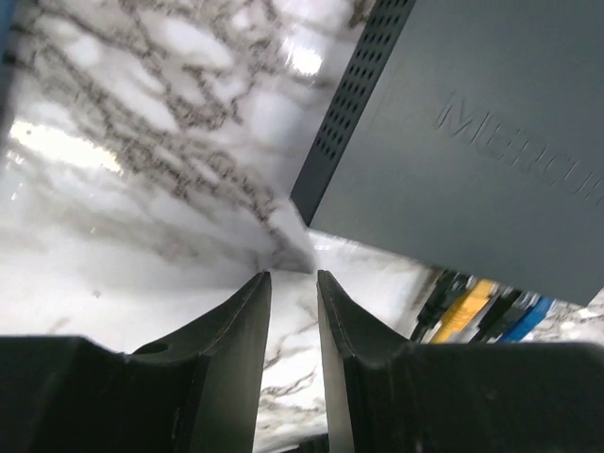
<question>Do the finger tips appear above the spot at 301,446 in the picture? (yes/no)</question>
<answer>Yes.</answer>
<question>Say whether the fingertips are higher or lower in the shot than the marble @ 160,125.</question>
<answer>In the shot, the fingertips appear lower than the marble @ 160,125.</answer>
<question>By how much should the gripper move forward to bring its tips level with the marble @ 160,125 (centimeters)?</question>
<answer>Estimated 1.7 centimeters.</answer>
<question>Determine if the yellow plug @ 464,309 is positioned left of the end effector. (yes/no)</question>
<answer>no</answer>
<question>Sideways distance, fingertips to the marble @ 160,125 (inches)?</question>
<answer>1.5 inches left, more or less.</answer>
